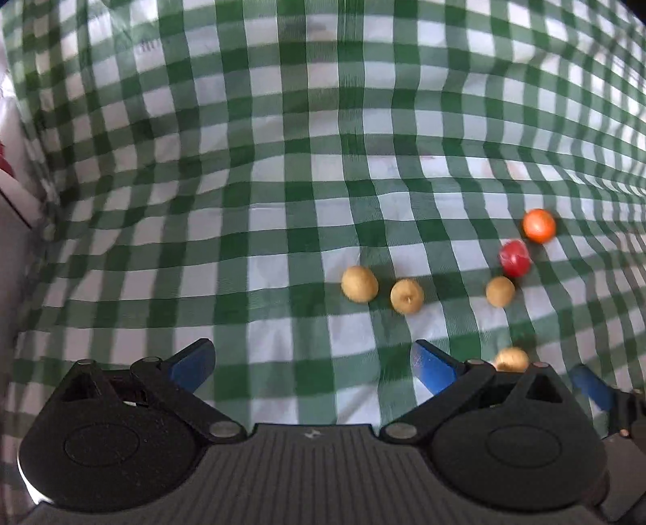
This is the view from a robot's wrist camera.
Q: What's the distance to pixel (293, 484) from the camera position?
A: approximately 4.4 centimetres
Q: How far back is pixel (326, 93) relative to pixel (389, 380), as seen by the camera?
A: approximately 7.8 centimetres
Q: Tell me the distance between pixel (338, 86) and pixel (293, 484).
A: approximately 31.8 centimetres
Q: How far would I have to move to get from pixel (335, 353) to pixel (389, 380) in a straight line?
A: approximately 4.2 centimetres
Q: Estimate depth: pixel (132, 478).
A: approximately 3.8 centimetres
